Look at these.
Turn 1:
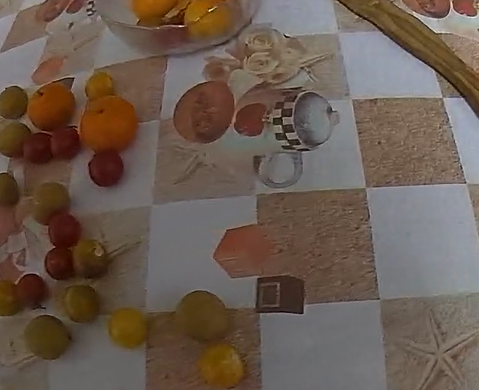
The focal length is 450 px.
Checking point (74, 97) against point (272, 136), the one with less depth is point (272, 136).
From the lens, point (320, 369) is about 21 centimeters away.
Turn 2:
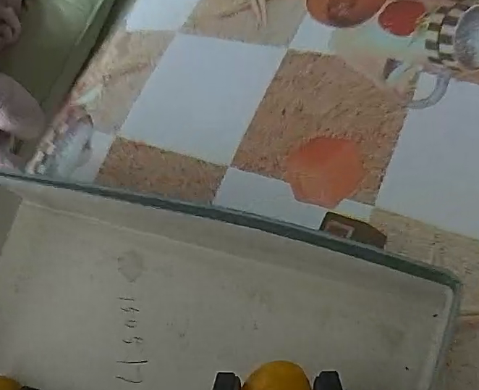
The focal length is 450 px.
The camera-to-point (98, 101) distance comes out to 23 centimeters.
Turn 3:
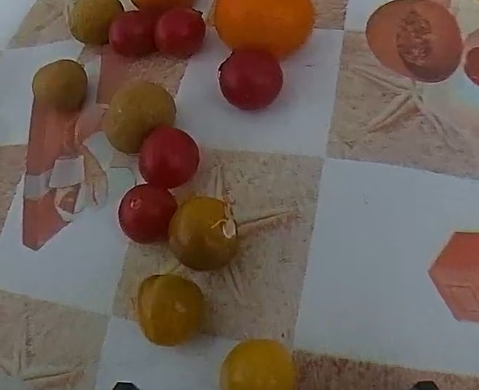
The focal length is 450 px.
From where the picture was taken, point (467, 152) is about 14 centimeters away.
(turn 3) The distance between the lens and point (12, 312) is 15 centimeters.
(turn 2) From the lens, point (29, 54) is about 55 centimeters away.
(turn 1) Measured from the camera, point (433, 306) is 21 centimeters away.
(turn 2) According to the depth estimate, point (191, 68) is 22 centimeters from the camera.
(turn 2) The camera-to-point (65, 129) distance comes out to 23 centimeters.
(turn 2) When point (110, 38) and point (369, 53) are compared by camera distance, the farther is point (110, 38).
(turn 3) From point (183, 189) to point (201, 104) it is 4 centimeters.
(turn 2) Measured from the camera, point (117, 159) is 21 centimeters away.
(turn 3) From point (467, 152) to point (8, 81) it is 22 centimeters.
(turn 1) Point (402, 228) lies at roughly 24 centimeters from the camera.
